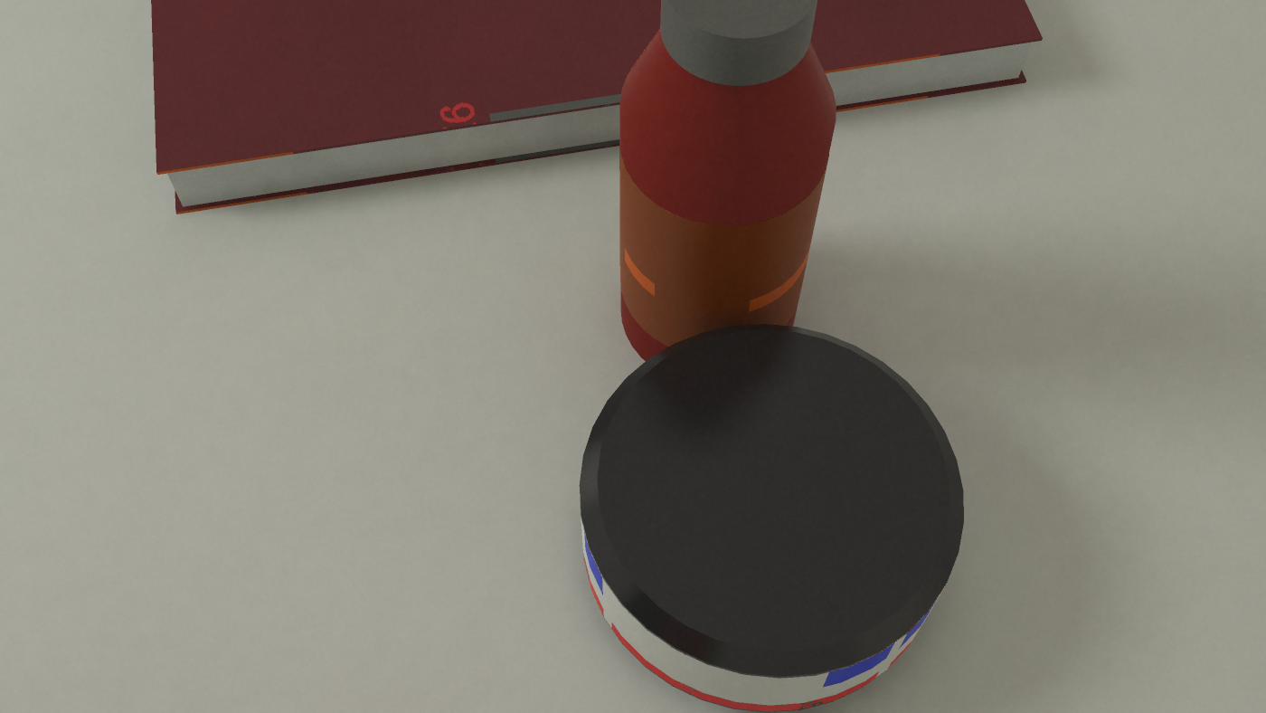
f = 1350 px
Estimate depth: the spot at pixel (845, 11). The camera is 38.8 centimeters from the spot at pixel (845, 11).
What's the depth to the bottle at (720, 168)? The camera is 27.3 centimeters from the bottle at (720, 168).
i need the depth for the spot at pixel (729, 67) It's 25.6 centimeters away.
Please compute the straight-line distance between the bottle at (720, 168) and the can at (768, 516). It's about 7.5 centimeters.
